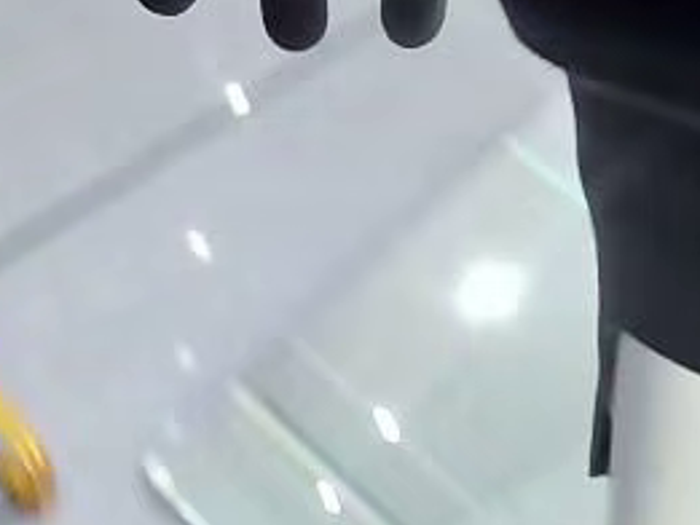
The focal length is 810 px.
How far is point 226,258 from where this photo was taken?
2.168 ft

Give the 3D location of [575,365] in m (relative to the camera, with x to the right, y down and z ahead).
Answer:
(0.186, 0.086, 0.663)

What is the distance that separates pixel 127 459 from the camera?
0.571 metres

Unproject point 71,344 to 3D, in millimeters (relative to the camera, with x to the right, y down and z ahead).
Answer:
(-193, 54, 607)

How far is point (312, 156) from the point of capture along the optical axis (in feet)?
2.373

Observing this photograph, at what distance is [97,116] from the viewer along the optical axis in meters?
0.708

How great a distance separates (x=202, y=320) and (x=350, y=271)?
4.77 inches

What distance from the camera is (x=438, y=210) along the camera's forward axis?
2.350 ft

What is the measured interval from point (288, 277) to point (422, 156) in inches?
7.06

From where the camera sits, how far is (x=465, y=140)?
2.508ft

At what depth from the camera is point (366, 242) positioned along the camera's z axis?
0.687 m

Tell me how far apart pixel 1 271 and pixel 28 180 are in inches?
3.19

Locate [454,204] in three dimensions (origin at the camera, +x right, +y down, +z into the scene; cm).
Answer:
(9.5, -5.2, 72.3)

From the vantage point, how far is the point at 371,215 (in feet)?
2.309

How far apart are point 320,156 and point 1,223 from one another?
10.03 inches

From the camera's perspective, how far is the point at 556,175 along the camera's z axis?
75.9 cm
